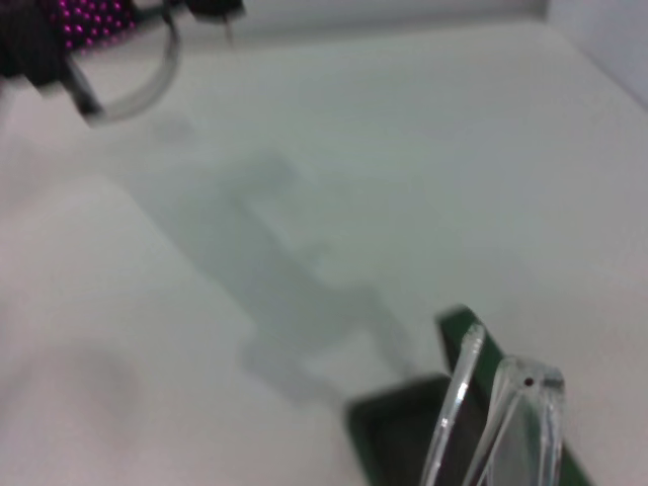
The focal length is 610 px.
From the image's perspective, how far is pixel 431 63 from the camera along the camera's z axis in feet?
2.20

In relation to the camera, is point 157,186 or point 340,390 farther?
point 157,186

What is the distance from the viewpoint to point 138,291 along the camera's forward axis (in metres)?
0.41

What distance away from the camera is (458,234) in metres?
0.46

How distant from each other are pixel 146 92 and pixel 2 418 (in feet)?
1.22

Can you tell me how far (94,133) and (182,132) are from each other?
0.08m

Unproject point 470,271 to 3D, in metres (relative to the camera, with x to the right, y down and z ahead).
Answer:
(0.097, 0.019, 0.428)

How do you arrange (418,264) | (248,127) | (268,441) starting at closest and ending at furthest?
(268,441)
(418,264)
(248,127)

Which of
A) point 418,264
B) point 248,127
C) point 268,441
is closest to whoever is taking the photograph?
point 268,441

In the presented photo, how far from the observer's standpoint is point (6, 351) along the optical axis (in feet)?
1.22

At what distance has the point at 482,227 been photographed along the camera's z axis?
46.5 centimetres

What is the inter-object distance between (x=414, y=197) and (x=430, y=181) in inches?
1.08

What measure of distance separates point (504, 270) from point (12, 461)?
12.61 inches

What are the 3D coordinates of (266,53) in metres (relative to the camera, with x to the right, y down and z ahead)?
(-0.072, -0.214, 0.687)

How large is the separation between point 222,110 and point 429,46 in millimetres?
263

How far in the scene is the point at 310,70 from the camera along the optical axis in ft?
2.15

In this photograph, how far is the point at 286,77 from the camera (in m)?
0.64

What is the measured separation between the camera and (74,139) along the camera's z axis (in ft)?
1.80

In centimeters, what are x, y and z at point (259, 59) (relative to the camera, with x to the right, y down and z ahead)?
(-7.8, -20.4, 67.6)

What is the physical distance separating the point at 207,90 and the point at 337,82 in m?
0.13

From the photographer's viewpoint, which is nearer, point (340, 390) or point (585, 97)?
point (340, 390)

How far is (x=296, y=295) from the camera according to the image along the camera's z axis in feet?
1.34

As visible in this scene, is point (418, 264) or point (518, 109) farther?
point (518, 109)
